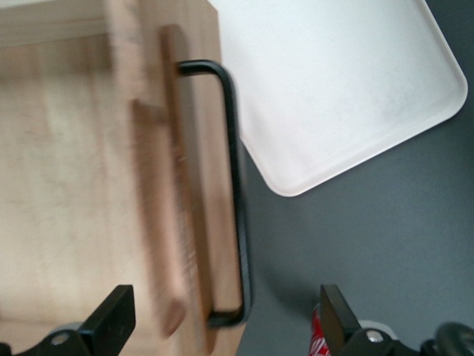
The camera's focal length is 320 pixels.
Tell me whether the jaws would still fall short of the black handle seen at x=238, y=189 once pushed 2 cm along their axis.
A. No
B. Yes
B
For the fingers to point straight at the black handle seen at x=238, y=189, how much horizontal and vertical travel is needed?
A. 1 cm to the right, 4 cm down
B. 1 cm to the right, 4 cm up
B
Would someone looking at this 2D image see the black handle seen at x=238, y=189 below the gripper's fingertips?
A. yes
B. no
B
